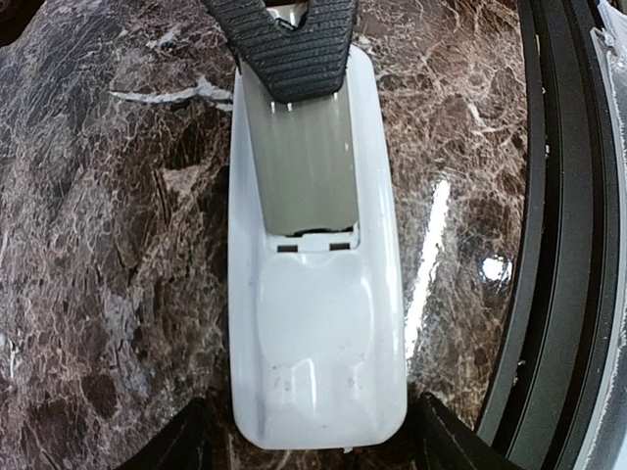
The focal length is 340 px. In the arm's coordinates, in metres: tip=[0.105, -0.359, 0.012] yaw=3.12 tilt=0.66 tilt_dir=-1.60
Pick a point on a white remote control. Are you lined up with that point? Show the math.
White remote control: at (319, 333)
Spot straight below the gripper: (313, 414)
Gap right in the image ≈ 0.001 m
Gap up in the image ≈ 0.026 m
Image right, in the arm's axes = (cos(yaw), sin(yaw)) = (cos(3.12), sin(3.12)) = (-1.000, 0.022)
Image up, in the arm's axes = (-sin(yaw), cos(yaw)) = (-0.022, -1.000)
Move = gap right × image right + gap up × image up = 0.001 × (-1.000, 0.022) + 0.026 × (-0.022, -1.000) = (-0.002, -0.026) m
Goal = tip + move = (0.105, -0.359) + (-0.002, -0.026) = (0.103, -0.385) m
Distance to move = √((-0.002)² + (-0.026)²) = 0.026 m
Lined up (within 0.02 m)? 0.026 ≥ 0.02, so no
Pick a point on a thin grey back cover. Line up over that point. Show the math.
Thin grey back cover: at (299, 166)
Spot straight below the gripper: (313, 414)
Gap right in the image ≈ -0.002 m
Gap up in the image ≈ 0.063 m
Image right, in the arm's axes = (cos(yaw), sin(yaw)) = (cos(3.12), sin(3.12)) = (-1.000, 0.022)
Image up, in the arm's axes = (-sin(yaw), cos(yaw)) = (-0.022, -1.000)
Move = gap right × image right + gap up × image up = -0.002 × (-1.000, 0.022) + 0.063 × (-0.022, -1.000) = (0.001, -0.063) m
Goal = tip + move = (0.105, -0.359) + (0.001, -0.063) = (0.106, -0.422) m
Distance to move = √(0.001² + (-0.063)²) = 0.063 m
Lined up before the move (within 0.02 m)? 0.063 ≥ 0.02, so no
